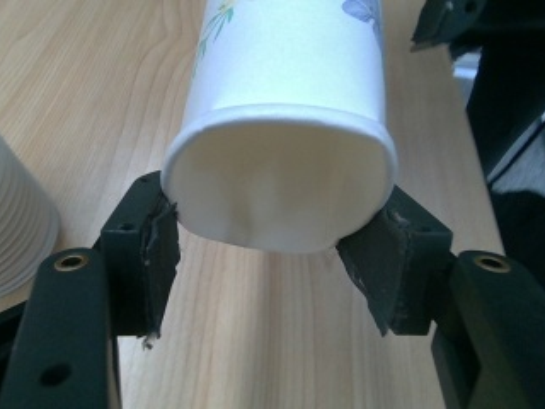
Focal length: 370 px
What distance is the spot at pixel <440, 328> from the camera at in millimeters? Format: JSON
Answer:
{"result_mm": 82}
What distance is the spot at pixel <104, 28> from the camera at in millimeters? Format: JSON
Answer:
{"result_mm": 281}
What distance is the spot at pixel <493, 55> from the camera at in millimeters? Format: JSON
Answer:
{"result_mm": 328}
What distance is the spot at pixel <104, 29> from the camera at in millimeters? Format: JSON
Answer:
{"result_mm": 279}
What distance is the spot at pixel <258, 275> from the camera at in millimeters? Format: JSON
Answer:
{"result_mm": 195}
